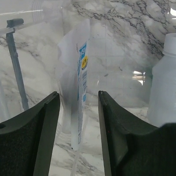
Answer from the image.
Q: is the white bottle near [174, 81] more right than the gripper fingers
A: yes
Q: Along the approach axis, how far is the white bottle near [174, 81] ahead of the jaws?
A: 0.017m
